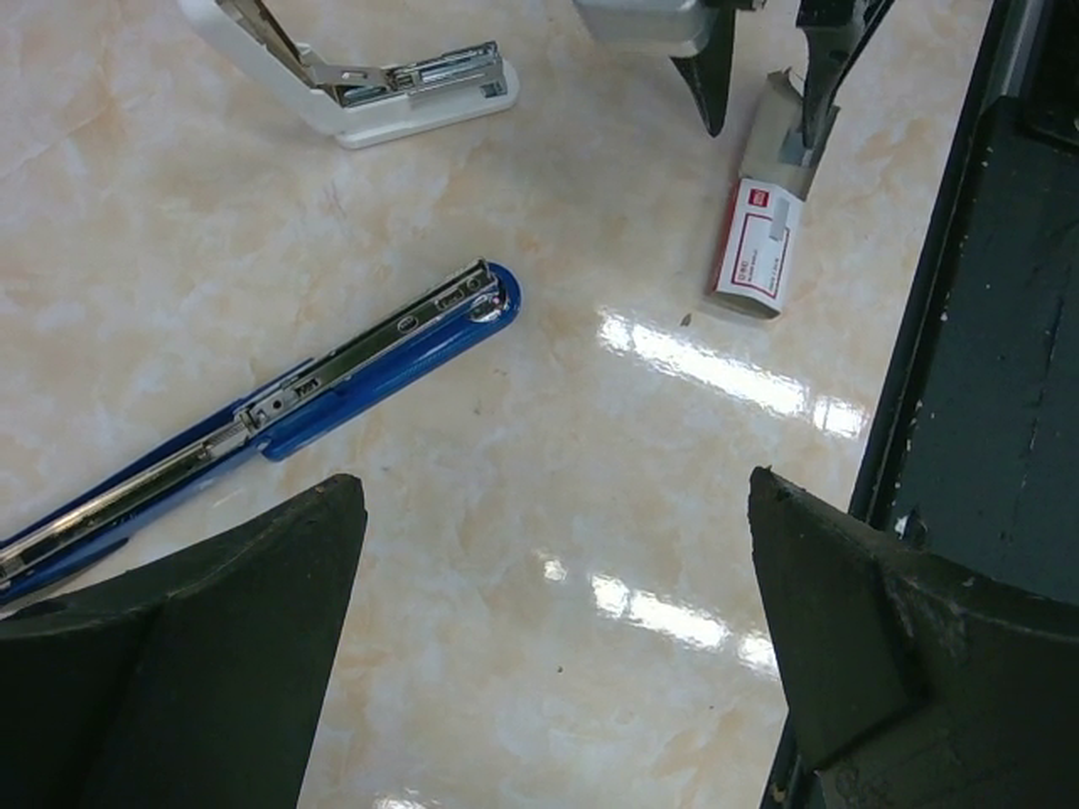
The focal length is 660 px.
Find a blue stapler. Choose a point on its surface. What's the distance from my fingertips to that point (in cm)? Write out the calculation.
Where the fingertips would meet: at (552, 490), depth: about 14.9 cm
Blue stapler: at (331, 388), depth: about 31.0 cm
Forward = object depth - fingertip depth = 31.0 - 14.9 = 16.1 cm
Right of the fingertips: about -10.3 cm
Down from the fingertips: about -2.7 cm
Straight-line distance = sqrt(forward^2 + right^2 + down^2) = sqrt(16.1^2 + (-10.3)^2 + (-2.7)^2) = 19.3 cm
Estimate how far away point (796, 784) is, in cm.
31.3
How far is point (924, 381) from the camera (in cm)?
35.5
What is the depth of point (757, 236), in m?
0.343
